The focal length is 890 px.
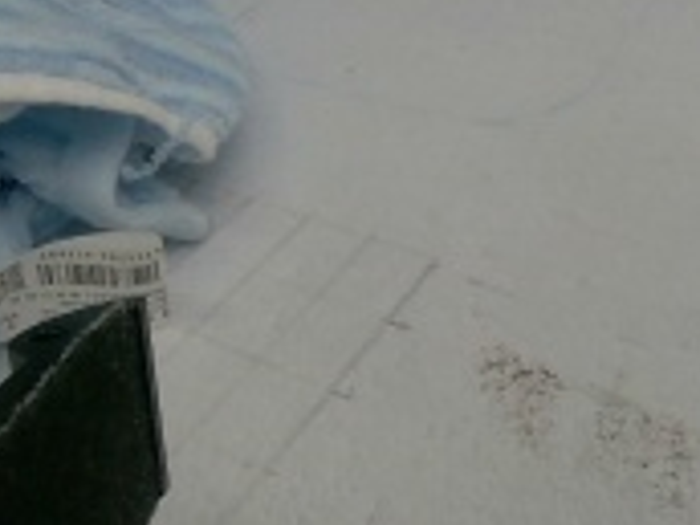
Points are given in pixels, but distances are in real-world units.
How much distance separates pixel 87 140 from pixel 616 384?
0.134 metres

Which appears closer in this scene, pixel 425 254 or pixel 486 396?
pixel 486 396

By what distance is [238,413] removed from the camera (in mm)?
190

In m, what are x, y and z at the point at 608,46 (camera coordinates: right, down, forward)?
(0.088, -0.073, 0.296)

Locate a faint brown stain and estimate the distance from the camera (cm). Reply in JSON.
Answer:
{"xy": [588, 413], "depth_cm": 17.9}

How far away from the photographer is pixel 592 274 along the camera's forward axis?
0.211m

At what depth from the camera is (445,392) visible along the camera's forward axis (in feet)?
0.616

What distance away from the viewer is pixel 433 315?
20.6cm

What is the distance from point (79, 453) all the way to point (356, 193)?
172 millimetres

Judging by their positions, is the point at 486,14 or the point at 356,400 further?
the point at 486,14

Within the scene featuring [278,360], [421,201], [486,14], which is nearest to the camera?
[278,360]

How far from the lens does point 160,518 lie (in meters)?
0.172

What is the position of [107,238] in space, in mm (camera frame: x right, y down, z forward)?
(-55, -5, 212)

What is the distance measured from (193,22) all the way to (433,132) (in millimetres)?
80

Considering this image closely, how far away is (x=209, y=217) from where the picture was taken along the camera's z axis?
0.796 ft

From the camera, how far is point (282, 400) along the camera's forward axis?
0.627ft

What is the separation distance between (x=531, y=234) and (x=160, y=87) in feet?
0.332

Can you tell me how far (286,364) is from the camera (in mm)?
199
